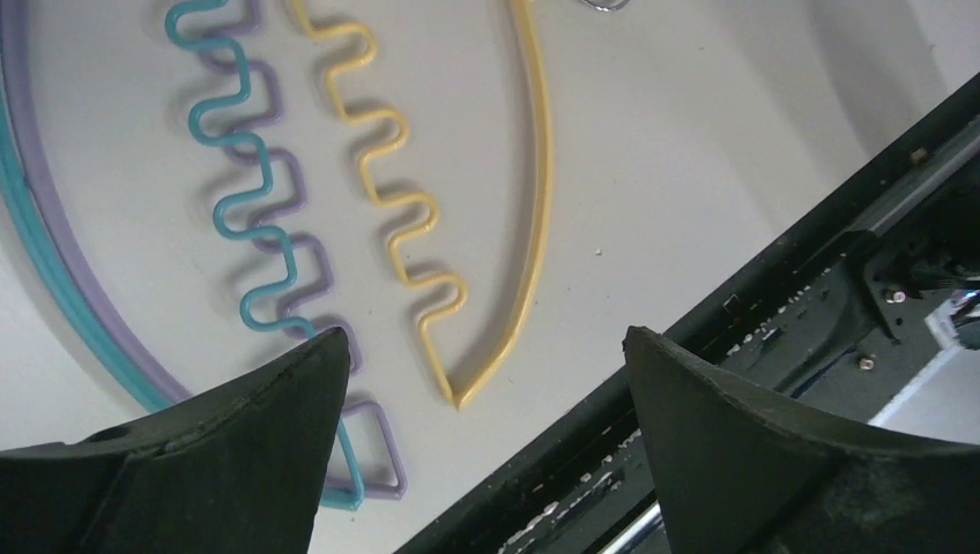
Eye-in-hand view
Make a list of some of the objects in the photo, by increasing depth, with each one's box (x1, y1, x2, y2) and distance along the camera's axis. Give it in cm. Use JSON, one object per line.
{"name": "purple plastic hanger", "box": [325, 400, 407, 500], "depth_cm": 28.2}
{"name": "yellow plastic hanger", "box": [294, 0, 554, 409], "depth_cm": 30.0}

